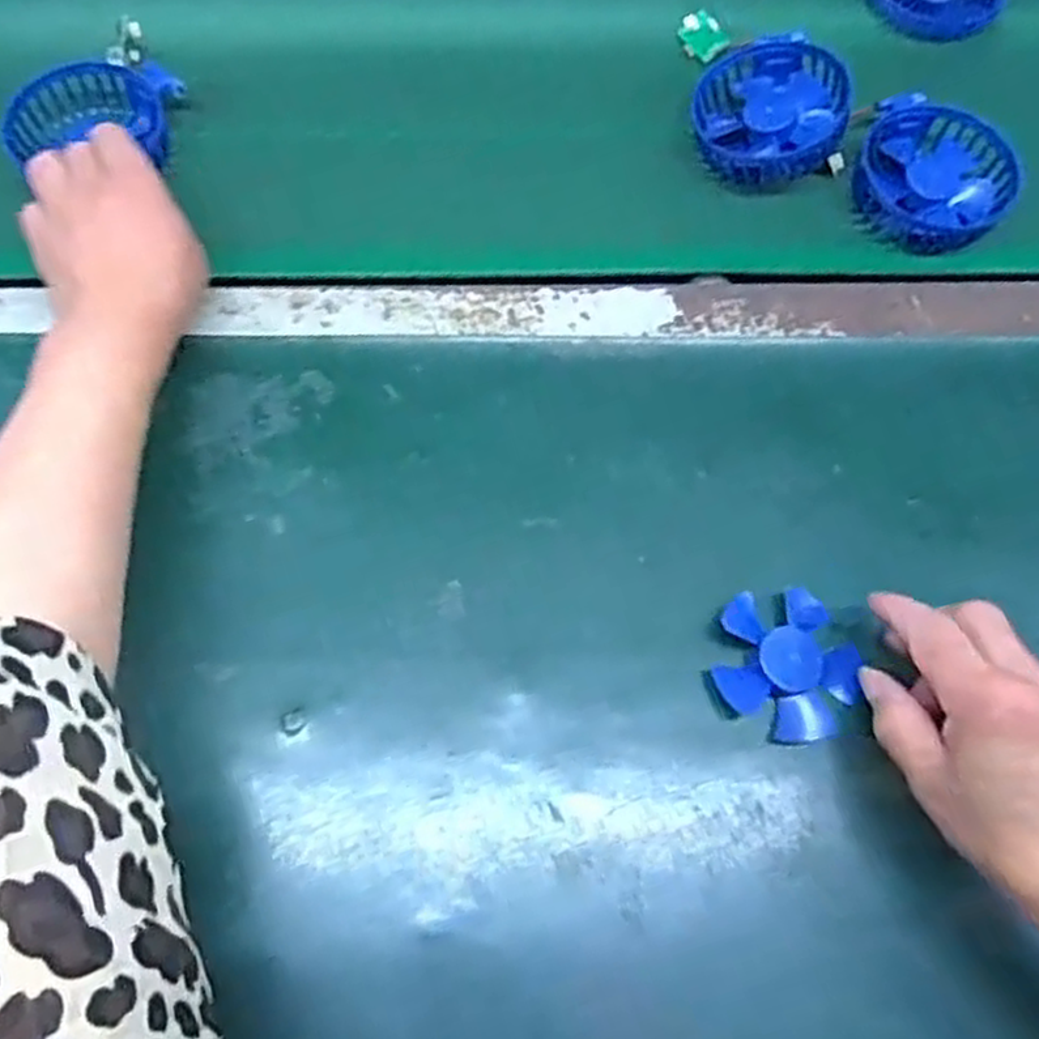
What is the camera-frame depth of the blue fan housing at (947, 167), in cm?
56.1
